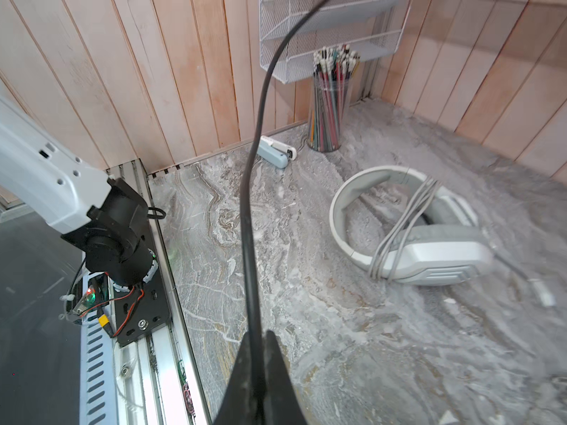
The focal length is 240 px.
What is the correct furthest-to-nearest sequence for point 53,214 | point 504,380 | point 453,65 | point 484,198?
point 453,65, point 484,198, point 504,380, point 53,214

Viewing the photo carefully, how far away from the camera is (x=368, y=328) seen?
32.3 cm

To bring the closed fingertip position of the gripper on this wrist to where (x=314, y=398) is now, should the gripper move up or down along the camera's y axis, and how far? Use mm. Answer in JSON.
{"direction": "down", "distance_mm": 144}

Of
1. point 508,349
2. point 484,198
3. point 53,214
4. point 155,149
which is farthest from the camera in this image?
point 155,149

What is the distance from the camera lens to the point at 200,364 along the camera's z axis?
287mm

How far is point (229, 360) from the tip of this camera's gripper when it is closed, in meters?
0.238

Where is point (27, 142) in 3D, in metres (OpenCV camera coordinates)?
(-0.229, -0.059, 0.186)

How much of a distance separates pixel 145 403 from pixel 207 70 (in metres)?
0.586

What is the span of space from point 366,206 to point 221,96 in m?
0.427

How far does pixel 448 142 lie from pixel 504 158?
0.103 metres

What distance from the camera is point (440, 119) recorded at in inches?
26.82

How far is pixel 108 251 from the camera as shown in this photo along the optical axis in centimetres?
25.6

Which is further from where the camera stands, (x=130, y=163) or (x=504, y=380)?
(x=130, y=163)

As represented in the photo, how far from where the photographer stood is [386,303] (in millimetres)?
346

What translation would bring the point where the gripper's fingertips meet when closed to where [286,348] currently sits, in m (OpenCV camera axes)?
(0.014, 0.111, 0.208)

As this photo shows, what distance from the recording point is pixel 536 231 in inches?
17.04

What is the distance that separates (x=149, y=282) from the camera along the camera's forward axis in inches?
13.44

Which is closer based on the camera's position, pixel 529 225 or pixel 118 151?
pixel 529 225

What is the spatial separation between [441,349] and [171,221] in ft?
1.449

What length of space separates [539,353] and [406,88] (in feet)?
2.104

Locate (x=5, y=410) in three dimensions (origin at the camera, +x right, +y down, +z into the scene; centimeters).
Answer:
(-32.3, 21.7, 24.4)

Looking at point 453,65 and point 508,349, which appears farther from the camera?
point 453,65

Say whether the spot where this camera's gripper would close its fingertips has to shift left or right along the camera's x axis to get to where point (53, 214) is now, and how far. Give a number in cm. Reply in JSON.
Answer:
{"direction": "left", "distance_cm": 22.1}

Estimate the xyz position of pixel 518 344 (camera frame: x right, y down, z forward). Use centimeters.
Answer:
(27.6, 14.7, 32.0)

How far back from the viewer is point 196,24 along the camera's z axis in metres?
0.472

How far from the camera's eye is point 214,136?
0.639 meters

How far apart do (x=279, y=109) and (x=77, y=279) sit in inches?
24.10
